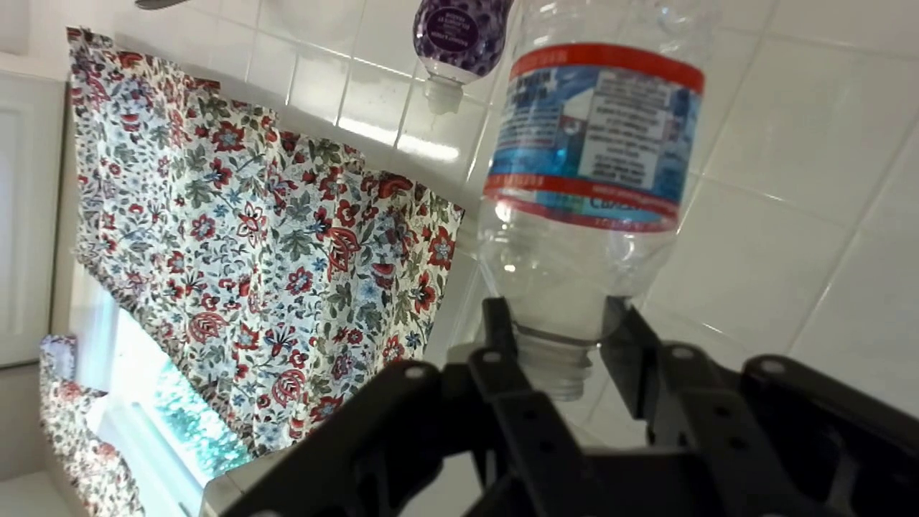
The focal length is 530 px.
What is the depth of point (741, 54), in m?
0.396
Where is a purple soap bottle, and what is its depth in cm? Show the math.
Position in the image: (461, 26)
Edge pixels: (419, 57), (500, 57)
Span in the image = 500 - 419 = 81 px
Real span ≈ 6.0 cm
Distance = focal length · real span / span in the image = 530 · 6.0 / 81 = 39.3 cm
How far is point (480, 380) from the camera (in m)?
0.116
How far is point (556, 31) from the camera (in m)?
0.140
